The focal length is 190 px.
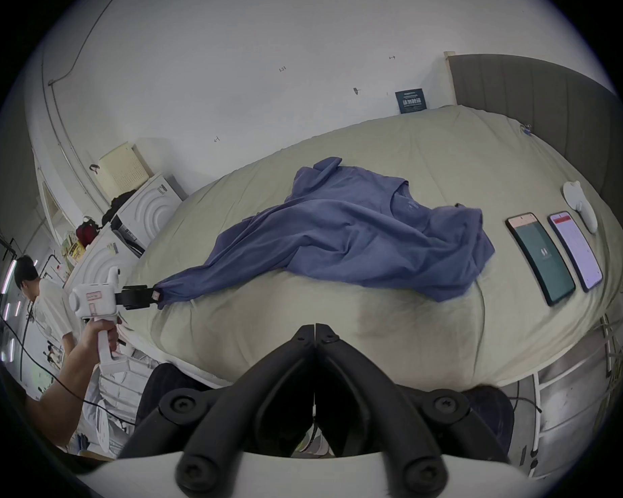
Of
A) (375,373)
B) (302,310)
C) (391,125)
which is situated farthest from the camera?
(391,125)

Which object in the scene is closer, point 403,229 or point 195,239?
point 403,229

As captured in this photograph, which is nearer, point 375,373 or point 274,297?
point 375,373

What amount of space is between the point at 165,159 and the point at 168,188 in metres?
0.287

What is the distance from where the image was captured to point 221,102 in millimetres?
915

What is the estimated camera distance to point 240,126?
104.7 cm

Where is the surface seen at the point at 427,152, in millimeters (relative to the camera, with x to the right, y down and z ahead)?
(316, -263, 419)

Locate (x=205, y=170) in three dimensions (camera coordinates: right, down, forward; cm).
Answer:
(-86.5, -63.1, 131.6)

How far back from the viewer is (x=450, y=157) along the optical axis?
368 mm

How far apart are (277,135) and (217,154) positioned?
497mm

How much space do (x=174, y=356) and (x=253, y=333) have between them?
11.43 inches

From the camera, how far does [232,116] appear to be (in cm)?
99.1

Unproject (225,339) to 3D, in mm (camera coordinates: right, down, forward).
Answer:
(-147, 157, 286)

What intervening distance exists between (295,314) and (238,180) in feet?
2.879

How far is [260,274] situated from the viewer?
0.360 meters

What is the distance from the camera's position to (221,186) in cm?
99.3

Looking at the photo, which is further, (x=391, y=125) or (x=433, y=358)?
(x=391, y=125)

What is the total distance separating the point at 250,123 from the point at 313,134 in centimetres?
42.3

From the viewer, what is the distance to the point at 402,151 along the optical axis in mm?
470

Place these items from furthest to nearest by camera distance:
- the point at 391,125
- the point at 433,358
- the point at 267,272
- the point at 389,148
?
1. the point at 391,125
2. the point at 389,148
3. the point at 267,272
4. the point at 433,358

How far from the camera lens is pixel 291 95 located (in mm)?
885

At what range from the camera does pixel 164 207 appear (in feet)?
4.020

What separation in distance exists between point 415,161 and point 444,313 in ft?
1.274
